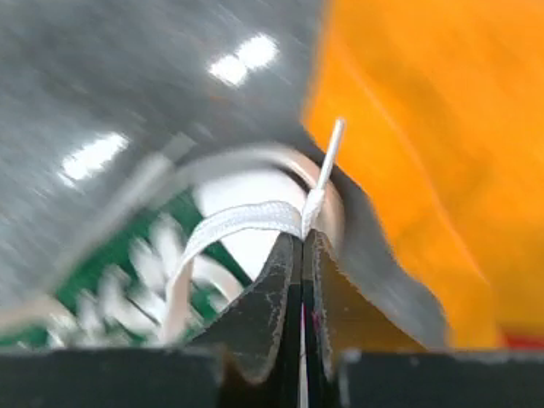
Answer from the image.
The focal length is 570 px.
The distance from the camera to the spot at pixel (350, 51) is 25.6cm.
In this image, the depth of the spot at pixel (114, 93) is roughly 33.0cm.
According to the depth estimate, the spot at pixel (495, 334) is 23.4cm from the camera.
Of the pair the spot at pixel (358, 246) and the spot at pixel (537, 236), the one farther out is the spot at pixel (358, 246).
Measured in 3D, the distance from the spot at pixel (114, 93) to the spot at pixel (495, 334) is 23.8cm.
